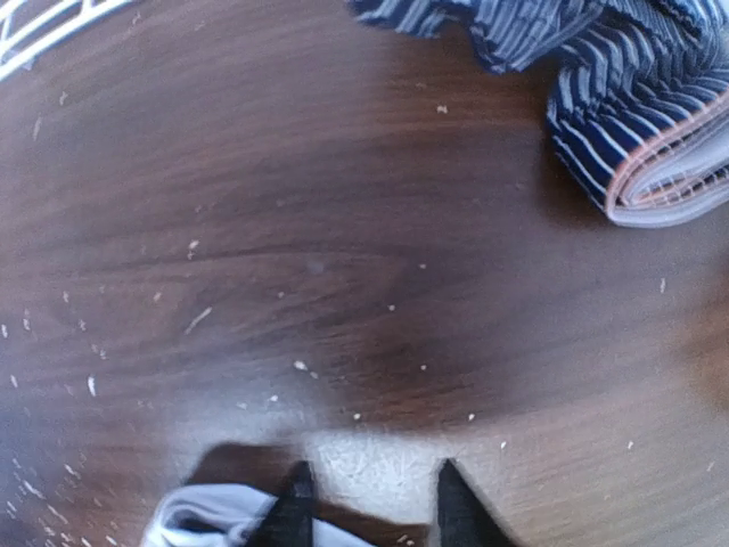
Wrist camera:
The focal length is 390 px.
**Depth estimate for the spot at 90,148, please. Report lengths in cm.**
About 12.9 cm.

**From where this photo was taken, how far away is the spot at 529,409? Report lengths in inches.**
Depth: 4.9 in.

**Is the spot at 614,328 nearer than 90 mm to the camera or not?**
No.

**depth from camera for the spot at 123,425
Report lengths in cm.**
Depth: 13.0 cm.

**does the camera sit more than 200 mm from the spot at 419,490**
No.

